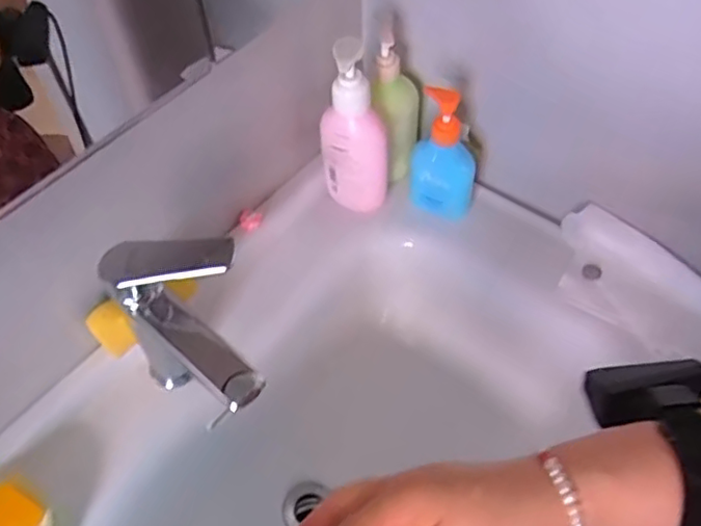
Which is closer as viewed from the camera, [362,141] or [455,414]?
[362,141]

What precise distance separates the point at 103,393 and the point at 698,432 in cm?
53.9

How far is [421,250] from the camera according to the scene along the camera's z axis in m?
0.753

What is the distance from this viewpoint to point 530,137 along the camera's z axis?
723 millimetres

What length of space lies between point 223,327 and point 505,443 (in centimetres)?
35.7

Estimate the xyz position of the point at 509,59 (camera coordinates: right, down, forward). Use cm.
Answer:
(16.6, -21.3, 66.2)

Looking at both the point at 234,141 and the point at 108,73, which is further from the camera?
the point at 108,73

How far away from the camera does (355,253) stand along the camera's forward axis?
29.65 inches

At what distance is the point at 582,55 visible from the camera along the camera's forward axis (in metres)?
0.613

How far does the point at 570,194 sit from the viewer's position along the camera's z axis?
2.435ft

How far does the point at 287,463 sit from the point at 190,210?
0.313 m

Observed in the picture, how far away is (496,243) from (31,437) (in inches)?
21.08

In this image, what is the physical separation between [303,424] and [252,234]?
22.9cm

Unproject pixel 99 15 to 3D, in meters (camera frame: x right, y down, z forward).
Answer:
(-0.457, -0.451, 1.149)

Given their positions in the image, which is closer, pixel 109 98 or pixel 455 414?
pixel 455 414

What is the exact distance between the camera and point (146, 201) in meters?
0.714

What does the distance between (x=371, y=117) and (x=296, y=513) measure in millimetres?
449

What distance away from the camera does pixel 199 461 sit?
69.0 centimetres

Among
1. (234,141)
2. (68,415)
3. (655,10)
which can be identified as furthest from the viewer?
(234,141)

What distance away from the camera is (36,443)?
60.6cm

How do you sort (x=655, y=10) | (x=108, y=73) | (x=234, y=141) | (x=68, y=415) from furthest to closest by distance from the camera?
(x=108, y=73) → (x=234, y=141) → (x=68, y=415) → (x=655, y=10)

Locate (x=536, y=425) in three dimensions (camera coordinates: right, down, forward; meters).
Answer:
(0.218, 0.190, 0.739)

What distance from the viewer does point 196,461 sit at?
27.08 inches
